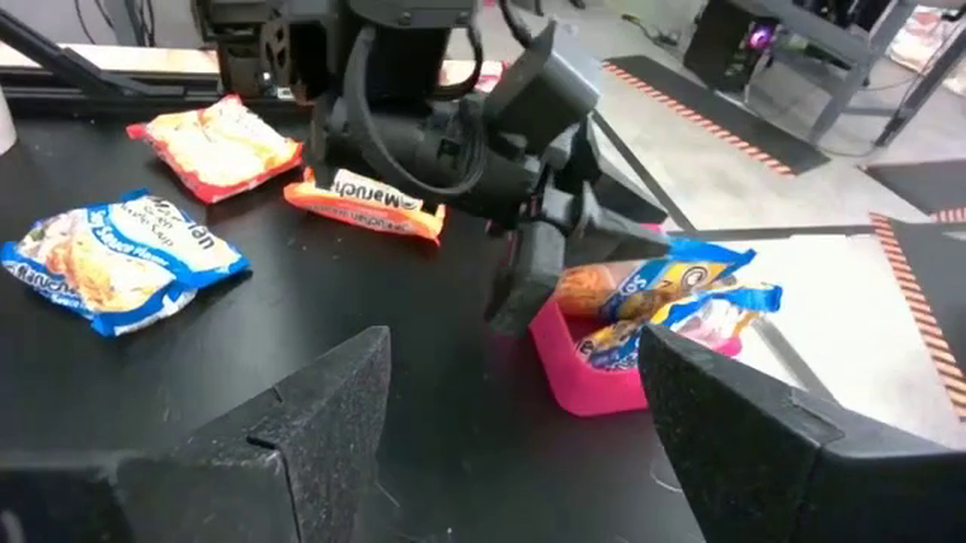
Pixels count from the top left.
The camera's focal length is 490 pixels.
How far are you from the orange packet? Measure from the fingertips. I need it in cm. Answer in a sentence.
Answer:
I'd put it at 35.7 centimetres.
